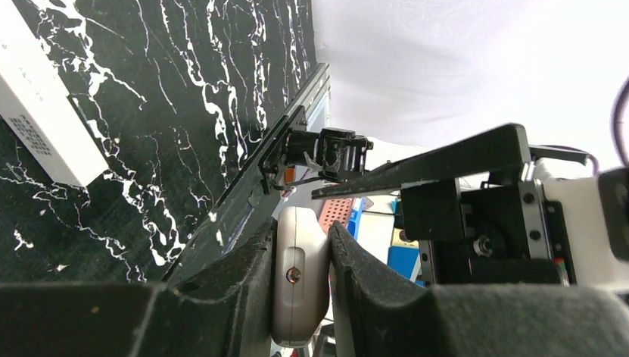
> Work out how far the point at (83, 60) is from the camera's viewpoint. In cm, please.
21.6 centimetres
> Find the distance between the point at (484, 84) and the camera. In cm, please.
69.4 centimetres
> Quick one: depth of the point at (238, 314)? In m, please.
0.060 metres
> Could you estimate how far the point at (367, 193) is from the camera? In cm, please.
20.7 centimetres
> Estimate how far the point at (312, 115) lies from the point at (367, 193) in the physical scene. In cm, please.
53.6 centimetres
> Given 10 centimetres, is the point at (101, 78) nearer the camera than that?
No
